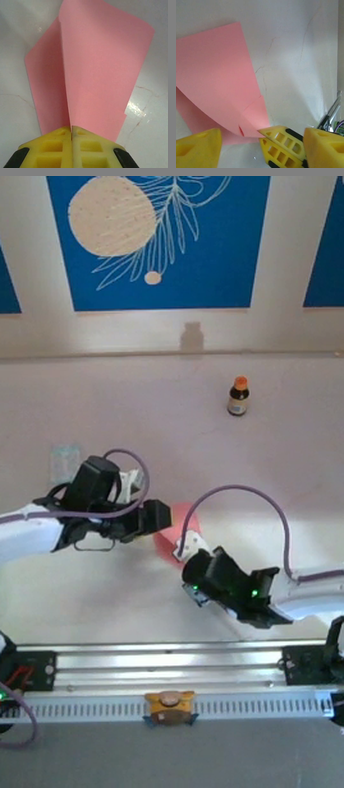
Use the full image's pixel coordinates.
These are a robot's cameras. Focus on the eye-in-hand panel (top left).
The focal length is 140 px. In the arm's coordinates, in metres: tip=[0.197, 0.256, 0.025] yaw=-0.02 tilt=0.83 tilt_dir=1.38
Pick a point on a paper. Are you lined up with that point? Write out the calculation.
Paper: at (98, 70)
Spot straight below the gripper: (68, 133)
Offset right in the image ~ 0.026 m
Offset up in the image ~ 0.054 m
Image right, in the arm's axes = (cos(yaw), sin(yaw)) = (cos(-0.02), sin(-0.02)) = (1.000, -0.020)
Image up, in the arm's axes = (-sin(yaw), cos(yaw)) = (0.020, 1.000)
Move = offset right * image right + offset up * image up = 0.026 * (1.000, -0.020) + 0.054 * (0.020, 1.000) = (0.027, 0.053) m
New position = tip + move = (0.197, 0.256) + (0.027, 0.053) = (0.224, 0.309) m
Distance to move = sqrt(0.027**2 + 0.053**2) = 0.059 m
Lined up (within 0.02 m)? 0.059 >= 0.02, so no
